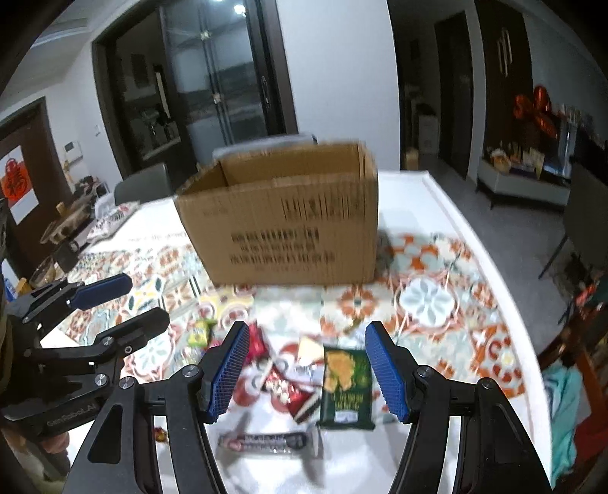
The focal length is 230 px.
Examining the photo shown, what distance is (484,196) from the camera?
1865 millimetres

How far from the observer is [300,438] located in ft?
0.53

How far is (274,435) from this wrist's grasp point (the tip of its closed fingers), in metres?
0.13

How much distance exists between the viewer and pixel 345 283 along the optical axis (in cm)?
30.1

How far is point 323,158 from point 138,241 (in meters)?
0.53

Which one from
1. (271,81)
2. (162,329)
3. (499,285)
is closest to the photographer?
(162,329)

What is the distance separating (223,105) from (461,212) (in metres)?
2.03

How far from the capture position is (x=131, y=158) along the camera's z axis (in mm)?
1481

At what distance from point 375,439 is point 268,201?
252 mm

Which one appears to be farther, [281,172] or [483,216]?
[483,216]

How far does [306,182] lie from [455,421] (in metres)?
0.28

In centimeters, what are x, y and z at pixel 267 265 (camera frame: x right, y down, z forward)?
(-5.1, 0.4, 29.1)

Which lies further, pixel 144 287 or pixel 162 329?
pixel 144 287

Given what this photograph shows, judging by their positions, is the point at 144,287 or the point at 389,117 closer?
the point at 144,287

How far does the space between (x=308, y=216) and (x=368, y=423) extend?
0.21m

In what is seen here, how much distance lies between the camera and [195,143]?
1405 mm

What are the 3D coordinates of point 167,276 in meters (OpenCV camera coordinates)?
(-0.260, 0.027, 0.379)

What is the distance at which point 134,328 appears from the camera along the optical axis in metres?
0.11

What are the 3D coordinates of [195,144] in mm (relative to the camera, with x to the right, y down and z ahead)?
(-818, -852, 1416)

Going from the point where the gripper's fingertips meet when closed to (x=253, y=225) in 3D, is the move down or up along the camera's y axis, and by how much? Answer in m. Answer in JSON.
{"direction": "up", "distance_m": 0.076}

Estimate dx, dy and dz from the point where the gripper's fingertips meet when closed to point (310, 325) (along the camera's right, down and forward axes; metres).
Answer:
(0.002, 0.038, 0.141)

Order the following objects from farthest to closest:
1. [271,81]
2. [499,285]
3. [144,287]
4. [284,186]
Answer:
[271,81] > [144,287] > [499,285] > [284,186]

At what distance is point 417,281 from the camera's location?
29.4 centimetres

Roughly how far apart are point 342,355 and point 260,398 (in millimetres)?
96

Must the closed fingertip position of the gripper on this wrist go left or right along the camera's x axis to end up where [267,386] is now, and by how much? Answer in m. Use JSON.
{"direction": "left", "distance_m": 0.040}

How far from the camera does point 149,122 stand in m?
2.08

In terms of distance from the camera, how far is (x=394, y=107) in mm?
1038
